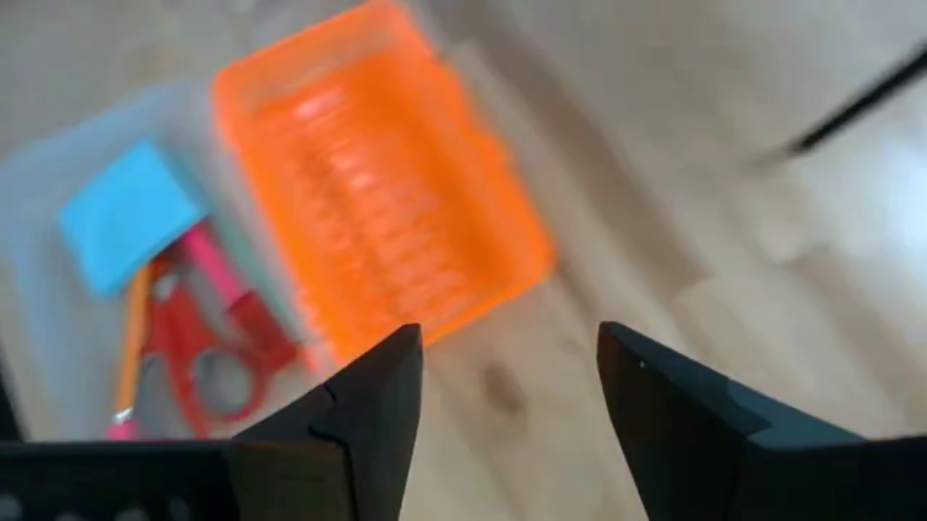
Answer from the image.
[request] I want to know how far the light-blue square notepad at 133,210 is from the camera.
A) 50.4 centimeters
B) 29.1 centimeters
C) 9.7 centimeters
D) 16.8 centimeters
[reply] B) 29.1 centimeters
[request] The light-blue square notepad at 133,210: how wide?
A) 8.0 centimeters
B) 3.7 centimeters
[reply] A) 8.0 centimeters
